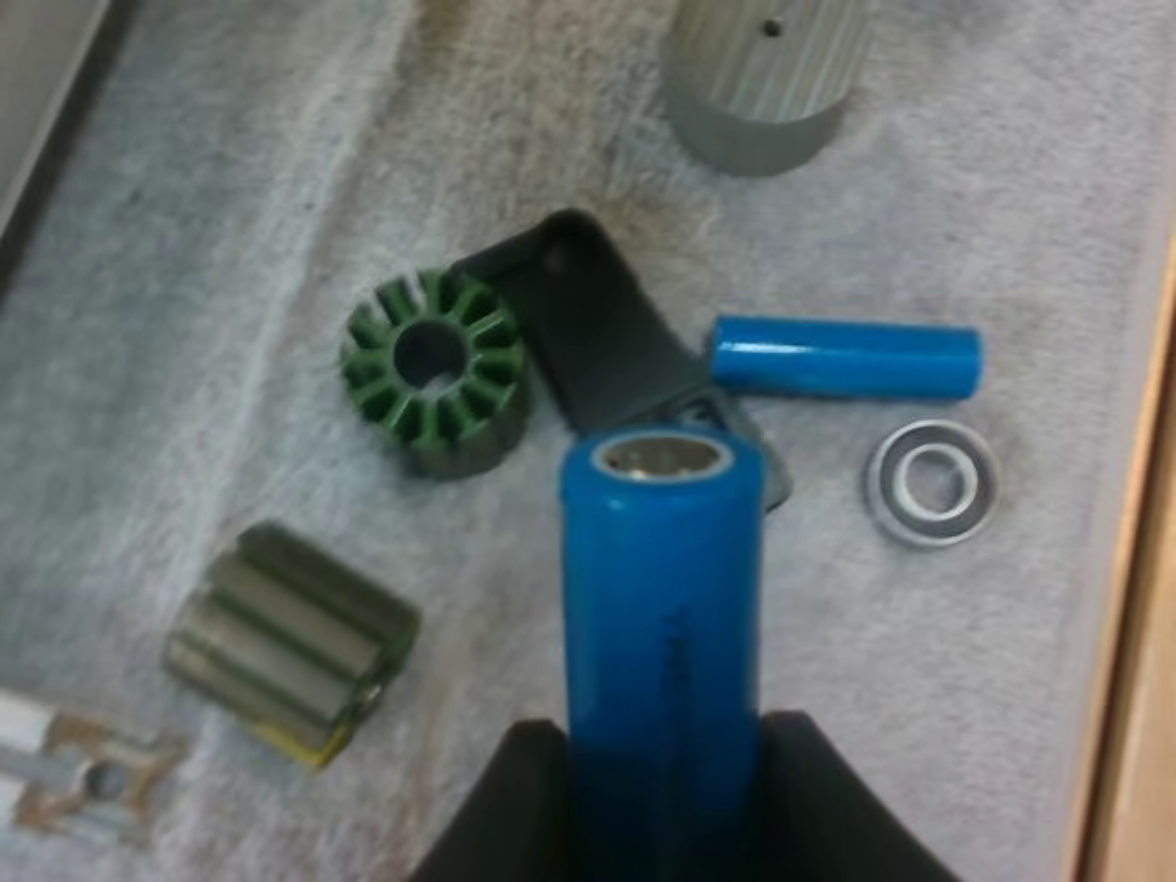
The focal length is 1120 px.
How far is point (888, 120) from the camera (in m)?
0.288
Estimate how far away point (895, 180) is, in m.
0.285
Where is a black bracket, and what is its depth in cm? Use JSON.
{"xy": [598, 331], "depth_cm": 26.2}
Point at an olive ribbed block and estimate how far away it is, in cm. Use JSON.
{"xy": [291, 636], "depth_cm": 22.7}
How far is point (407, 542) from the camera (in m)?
0.264
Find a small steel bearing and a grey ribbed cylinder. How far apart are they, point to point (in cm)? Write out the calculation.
Small steel bearing: at (932, 482), depth ≈ 26.9 cm
Grey ribbed cylinder: at (757, 76), depth ≈ 26.3 cm
Offset across the image ≈ 10.4 cm
Depth offset = 26.9 − 26.3 = 0.6 cm
Total distance = √(offset across the image² + depth offset²) = √(10.4² + 0.6²) = 10.4 cm
